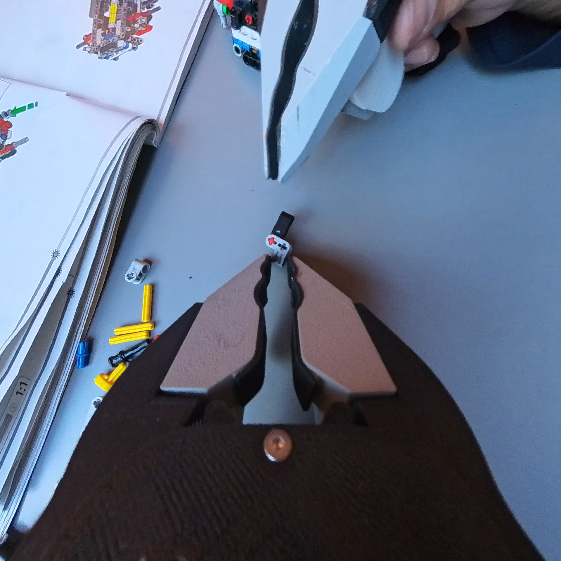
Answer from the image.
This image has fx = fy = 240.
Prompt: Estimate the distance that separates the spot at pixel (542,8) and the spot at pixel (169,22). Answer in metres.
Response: 0.253

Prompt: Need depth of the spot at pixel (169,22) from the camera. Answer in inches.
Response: 7.4

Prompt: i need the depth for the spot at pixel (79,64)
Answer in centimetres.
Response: 18.4

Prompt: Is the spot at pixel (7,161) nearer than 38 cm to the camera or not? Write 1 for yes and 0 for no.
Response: 1

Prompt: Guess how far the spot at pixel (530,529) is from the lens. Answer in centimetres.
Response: 12.3

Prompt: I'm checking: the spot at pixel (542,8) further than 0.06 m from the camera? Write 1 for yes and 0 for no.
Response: 1

